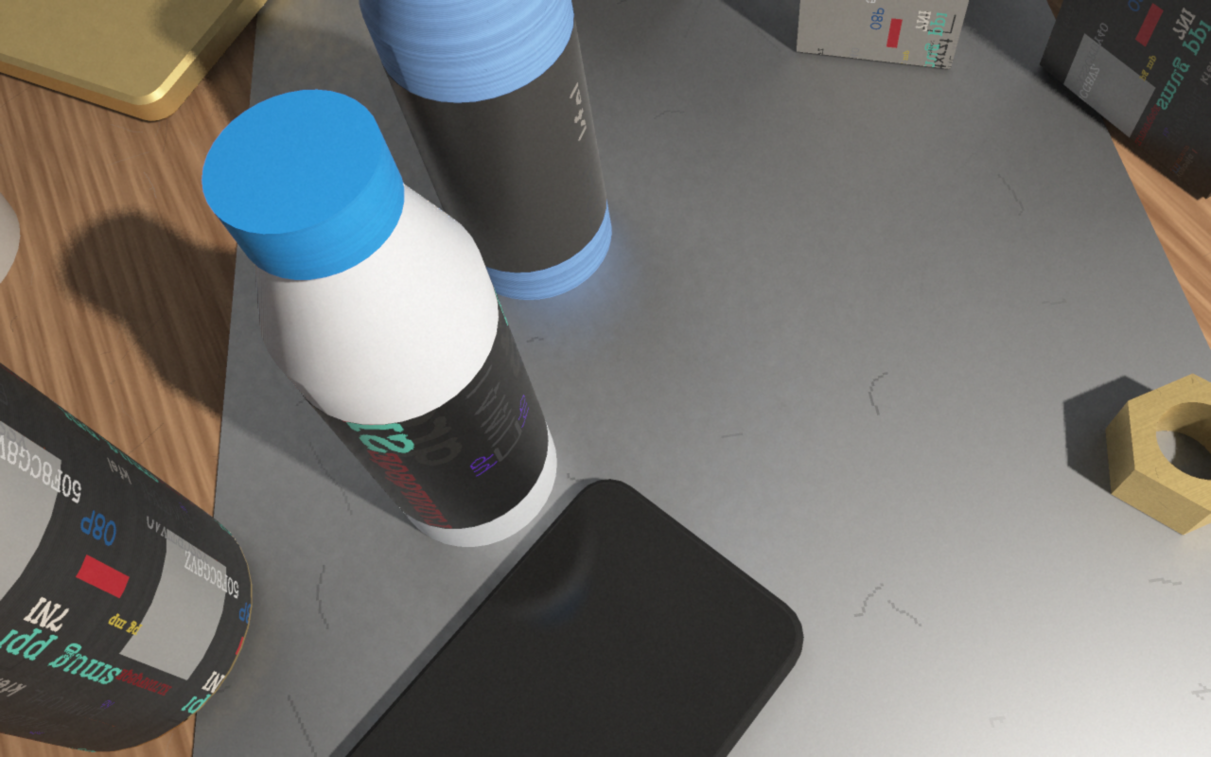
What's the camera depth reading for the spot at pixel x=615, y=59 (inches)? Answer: 13 inches
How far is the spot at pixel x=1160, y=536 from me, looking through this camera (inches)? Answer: 10 inches
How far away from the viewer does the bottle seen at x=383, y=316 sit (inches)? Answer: 7 inches
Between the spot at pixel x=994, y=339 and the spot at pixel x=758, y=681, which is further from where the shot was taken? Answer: the spot at pixel x=994, y=339
